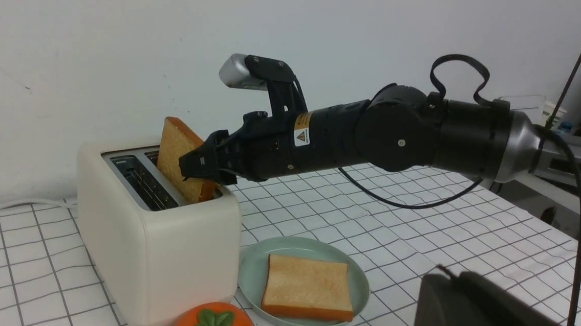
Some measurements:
(1) An arm moving in from the image's left side grabs the first object it reaches horizontally. Which is it, the toast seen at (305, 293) or the toaster?
A) the toaster B) the toast
Solution: A
(2) For a vector drawn from the toaster to the toast in image coordinates, does its horizontal component point right or left?
A) left B) right
Solution: B
(3) Scanning upward from the bottom edge of the image, which of the toast or the toaster do you hit first?
A) the toast B) the toaster
Solution: A
